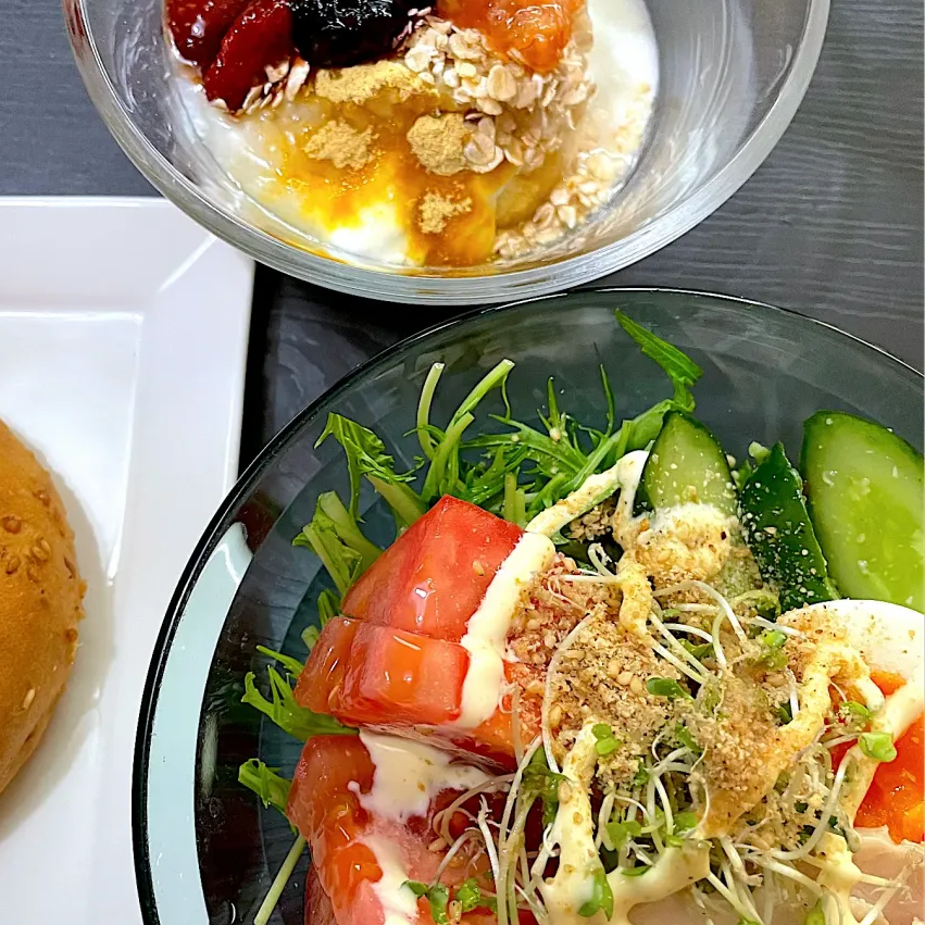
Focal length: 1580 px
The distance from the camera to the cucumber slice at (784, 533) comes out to 29.0 centimeters.
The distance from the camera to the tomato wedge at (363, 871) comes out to 26.5 centimeters.
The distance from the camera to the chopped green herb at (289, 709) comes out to 29.2 centimeters.
